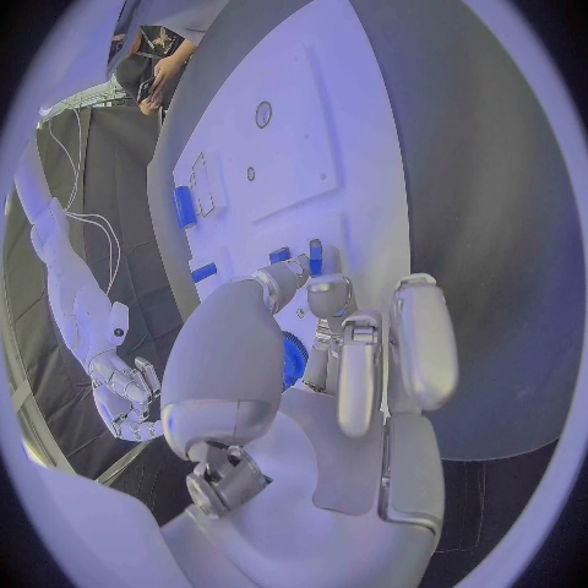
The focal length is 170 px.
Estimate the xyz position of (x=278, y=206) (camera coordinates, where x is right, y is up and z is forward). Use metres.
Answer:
(-0.018, 0.070, 0.155)

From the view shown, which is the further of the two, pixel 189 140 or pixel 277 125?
pixel 189 140

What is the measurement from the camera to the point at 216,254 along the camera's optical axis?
0.25 m

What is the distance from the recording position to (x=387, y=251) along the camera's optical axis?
0.392 feet

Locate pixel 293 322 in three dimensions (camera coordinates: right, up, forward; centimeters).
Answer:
(-0.4, -2.7, 20.2)

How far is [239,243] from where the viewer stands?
0.688 feet

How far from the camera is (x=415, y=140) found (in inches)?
3.36

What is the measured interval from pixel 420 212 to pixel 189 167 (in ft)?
1.16

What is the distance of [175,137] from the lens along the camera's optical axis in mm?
247

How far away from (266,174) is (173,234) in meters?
0.39

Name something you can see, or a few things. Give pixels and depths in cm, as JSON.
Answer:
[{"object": "pinched peg", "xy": [279, 254], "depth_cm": 15.1}]

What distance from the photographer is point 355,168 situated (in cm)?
11.1

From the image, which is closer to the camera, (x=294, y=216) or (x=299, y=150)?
(x=299, y=150)

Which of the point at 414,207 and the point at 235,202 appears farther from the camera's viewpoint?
the point at 235,202

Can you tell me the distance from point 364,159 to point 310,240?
0.07m

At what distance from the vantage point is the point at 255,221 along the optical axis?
18.1 cm

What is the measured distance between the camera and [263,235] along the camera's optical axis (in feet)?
0.59

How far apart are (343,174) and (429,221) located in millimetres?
75
